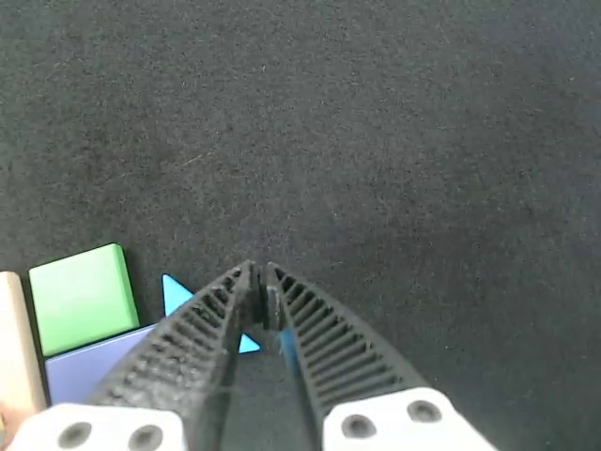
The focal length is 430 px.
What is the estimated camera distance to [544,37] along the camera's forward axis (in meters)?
0.20

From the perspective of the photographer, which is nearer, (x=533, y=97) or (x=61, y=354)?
(x=61, y=354)

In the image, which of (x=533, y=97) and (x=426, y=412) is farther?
(x=533, y=97)

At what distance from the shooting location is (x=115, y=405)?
0.256ft

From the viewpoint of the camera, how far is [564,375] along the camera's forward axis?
6.51 inches

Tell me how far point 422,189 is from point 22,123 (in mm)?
183

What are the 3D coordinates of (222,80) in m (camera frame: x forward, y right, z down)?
(0.200, -0.034, -0.065)

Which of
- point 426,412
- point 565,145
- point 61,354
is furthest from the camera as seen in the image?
point 565,145

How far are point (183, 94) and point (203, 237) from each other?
69 millimetres

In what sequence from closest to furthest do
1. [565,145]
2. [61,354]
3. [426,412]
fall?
[426,412] → [61,354] → [565,145]

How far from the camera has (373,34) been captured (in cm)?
20.5

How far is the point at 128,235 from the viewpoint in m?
0.18

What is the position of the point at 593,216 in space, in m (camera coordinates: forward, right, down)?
(0.181, 0.126, -0.001)

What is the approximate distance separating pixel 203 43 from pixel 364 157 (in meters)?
0.10

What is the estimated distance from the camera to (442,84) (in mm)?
198

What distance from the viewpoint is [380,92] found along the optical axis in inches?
7.76

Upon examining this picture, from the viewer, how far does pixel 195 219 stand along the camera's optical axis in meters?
0.18

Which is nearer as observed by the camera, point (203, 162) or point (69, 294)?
point (69, 294)

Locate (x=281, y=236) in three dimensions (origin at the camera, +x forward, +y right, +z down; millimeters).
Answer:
(181, -6, 7)

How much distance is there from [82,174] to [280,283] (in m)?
0.12

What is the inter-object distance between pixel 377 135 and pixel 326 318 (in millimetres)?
112

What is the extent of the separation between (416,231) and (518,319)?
2.06 inches

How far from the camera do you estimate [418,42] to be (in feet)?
0.67
